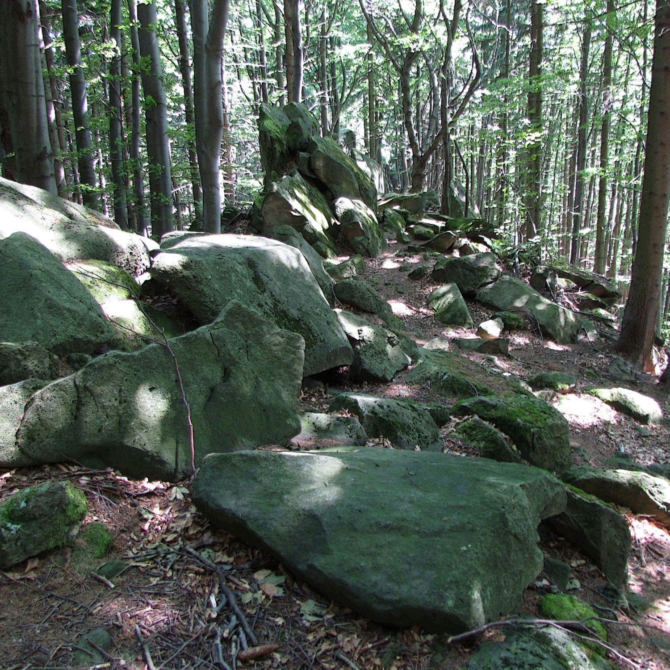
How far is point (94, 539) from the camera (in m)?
2.553
